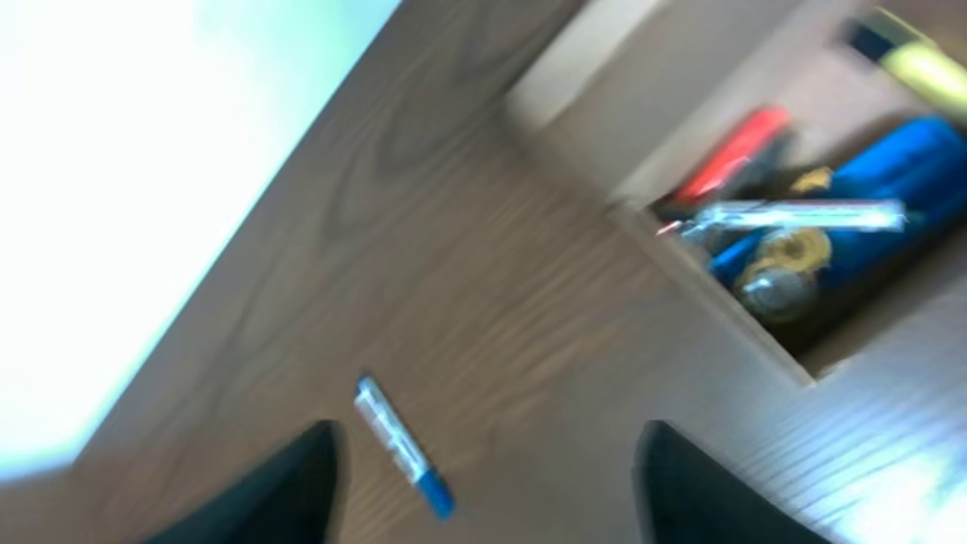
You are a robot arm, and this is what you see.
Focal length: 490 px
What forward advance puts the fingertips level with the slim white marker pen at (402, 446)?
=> roughly 24.9 centimetres
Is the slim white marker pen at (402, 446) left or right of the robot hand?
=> left
